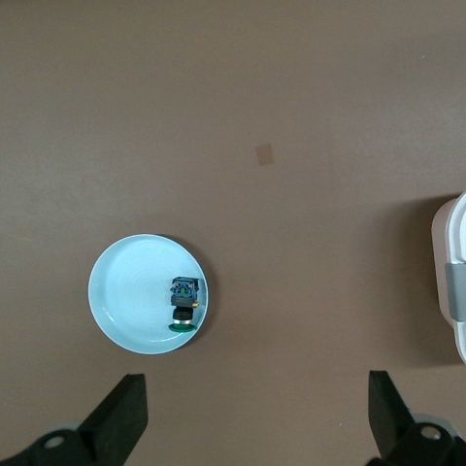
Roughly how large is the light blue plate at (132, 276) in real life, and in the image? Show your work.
Physical size ≈ 18.6 cm
Edges: (105, 251), (191, 337)
Apparent size = √((191 - 105)² + (337 - 251)²) = 122 px
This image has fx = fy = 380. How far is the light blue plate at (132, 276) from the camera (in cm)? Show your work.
Depth = focal length × physical size / apparent size = 380 × 18.6 / 122 = 57.9 cm
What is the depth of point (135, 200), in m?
0.57
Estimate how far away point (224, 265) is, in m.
0.57
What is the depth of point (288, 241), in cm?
56.5
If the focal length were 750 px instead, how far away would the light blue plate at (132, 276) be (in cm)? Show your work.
Depth = focal length × physical size / apparent size = 750 × 18.6 / 122 = 114.3 cm
